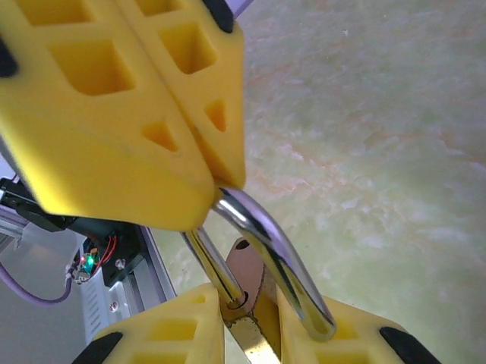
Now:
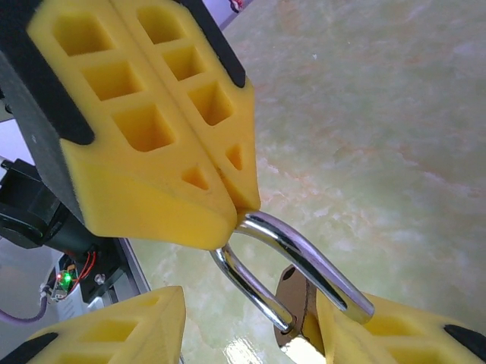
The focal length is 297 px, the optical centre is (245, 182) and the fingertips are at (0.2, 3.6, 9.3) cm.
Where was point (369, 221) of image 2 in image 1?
[403, 215]
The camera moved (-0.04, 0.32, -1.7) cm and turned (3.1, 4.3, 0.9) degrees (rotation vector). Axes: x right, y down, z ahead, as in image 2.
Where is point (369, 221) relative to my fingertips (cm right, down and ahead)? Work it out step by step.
Same point in image 1: (403, 215)
Lens distortion: small
With the camera's turn undone = (403, 215) rotated by (-3.1, -4.3, -0.9) degrees = (377, 228)
Disparity in x = 377 - 369 = 8 px, too small to triangulate
Estimated depth: about 24.2 cm
Right of the camera = (x - centre x) * depth / focal length = (369 - 245) * 24.2 / 297 = 10.1 cm
Down from the camera = (y - centre y) * depth / focal length = (221 - 182) * 24.2 / 297 = 3.2 cm
From the fingertips = (right, down, depth) - fingertips = (10.1, 3.2, 24.2) - (0.2, 3.6, 9.3) = (9.9, -0.4, 14.9) cm
Between the fingers? no
